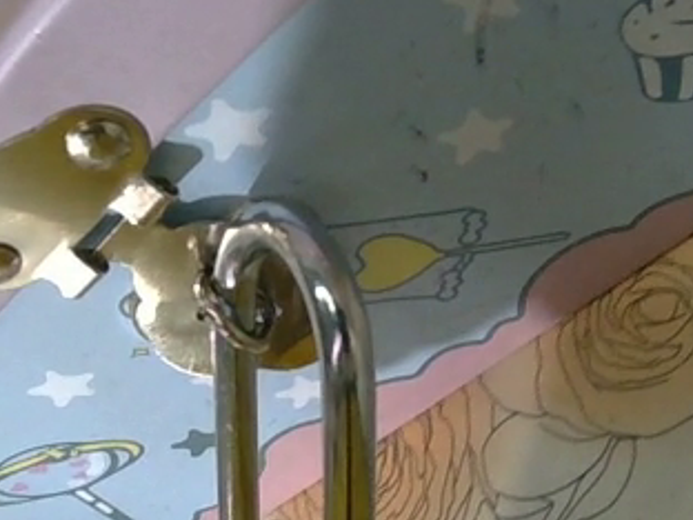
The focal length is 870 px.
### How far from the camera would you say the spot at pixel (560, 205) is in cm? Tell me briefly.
9.2 centimetres, roughly.

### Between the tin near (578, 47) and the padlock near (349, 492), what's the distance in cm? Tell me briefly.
Close to 4.3 centimetres.

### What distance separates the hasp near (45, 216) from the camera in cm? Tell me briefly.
7.5 centimetres.

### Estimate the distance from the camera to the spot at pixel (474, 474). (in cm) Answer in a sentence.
The depth is 11.0 centimetres.

